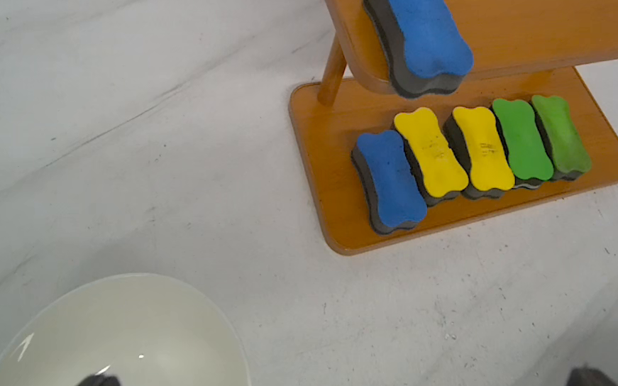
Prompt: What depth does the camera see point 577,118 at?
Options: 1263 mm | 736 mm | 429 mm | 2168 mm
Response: 429 mm

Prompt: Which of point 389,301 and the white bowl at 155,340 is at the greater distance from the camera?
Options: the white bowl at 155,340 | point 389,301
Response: point 389,301

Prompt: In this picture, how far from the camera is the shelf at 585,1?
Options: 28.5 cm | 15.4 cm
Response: 28.5 cm

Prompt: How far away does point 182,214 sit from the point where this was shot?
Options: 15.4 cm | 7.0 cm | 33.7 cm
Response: 33.7 cm

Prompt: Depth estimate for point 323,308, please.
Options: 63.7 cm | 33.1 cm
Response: 33.1 cm

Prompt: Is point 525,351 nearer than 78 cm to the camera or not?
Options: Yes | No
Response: Yes

